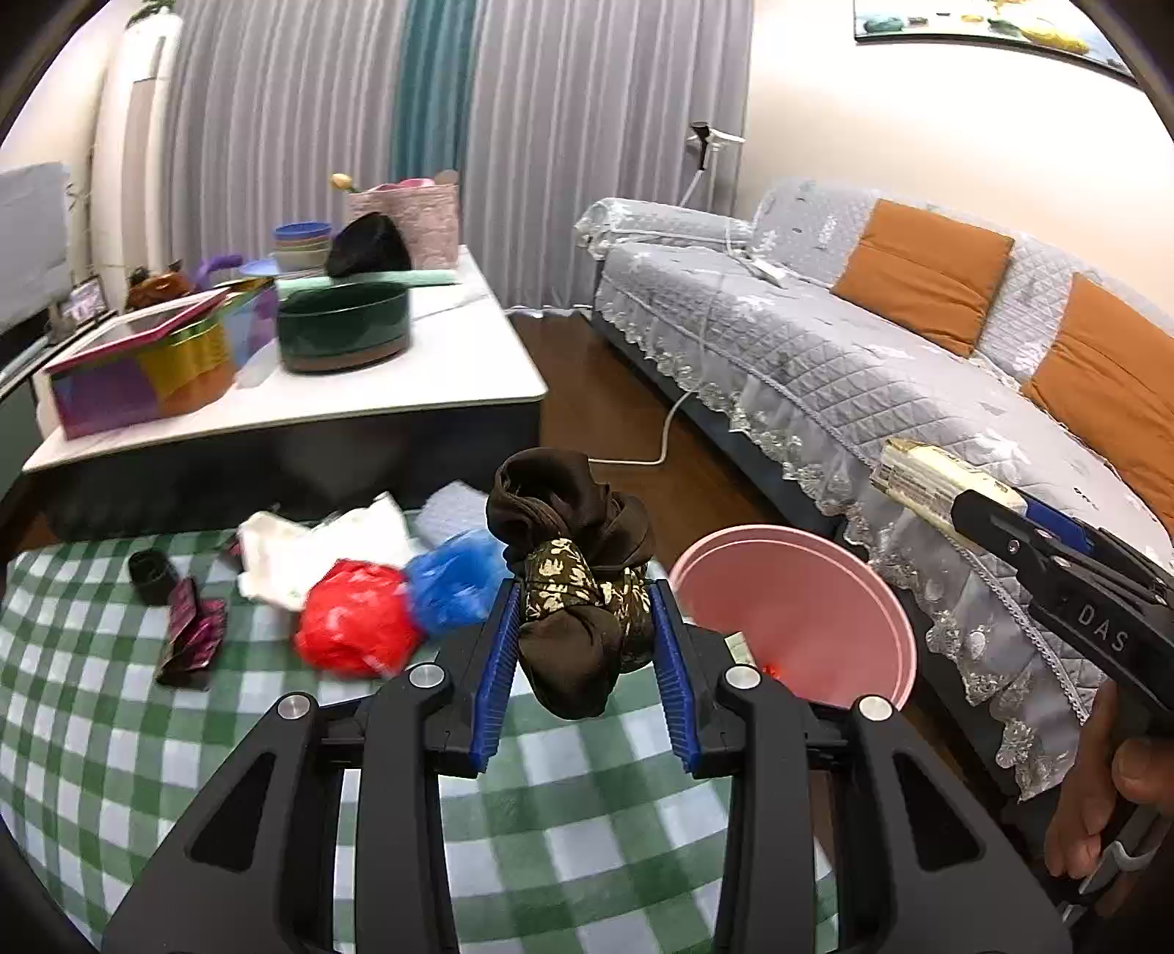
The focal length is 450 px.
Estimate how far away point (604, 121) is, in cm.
163.6
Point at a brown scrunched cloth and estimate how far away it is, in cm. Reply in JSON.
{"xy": [572, 534], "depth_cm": 11.4}
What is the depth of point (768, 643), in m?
0.499
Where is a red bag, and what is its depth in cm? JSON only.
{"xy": [356, 621], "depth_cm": 22.7}
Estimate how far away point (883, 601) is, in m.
0.372
